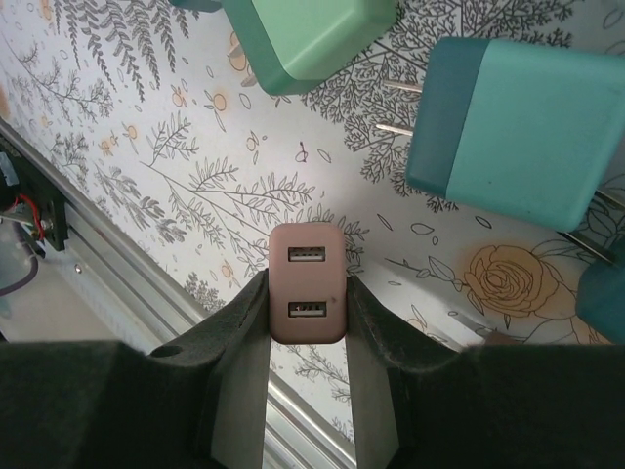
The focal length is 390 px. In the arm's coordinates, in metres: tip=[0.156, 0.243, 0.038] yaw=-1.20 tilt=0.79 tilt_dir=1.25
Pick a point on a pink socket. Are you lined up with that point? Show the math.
Pink socket: at (307, 251)
Going straight down, the gripper lands at: (348, 257)
Error right in the picture ~ 0.008 m (measured parallel to the ground, though from here the point appears left of the landing spot)
Error up in the picture ~ 0.020 m
Picture right, in the arm's axes = (cos(yaw), sin(yaw)) = (cos(-1.20), sin(-1.20)) = (0.362, -0.932)
Picture up, in the arm's axes = (-sin(yaw), cos(yaw)) = (0.932, 0.362)
Move = error right * picture right + error up * picture up = 0.008 * (0.362, -0.932) + 0.020 * (0.932, 0.362) = (0.022, 0.000) m
Target = tip + move = (0.156, 0.243) + (0.022, 0.000) = (0.178, 0.243) m
Distance to move = sqrt(0.022**2 + 0.000**2) = 0.022 m
Lined up (within 0.02 m)? 0.022 >= 0.02, so no
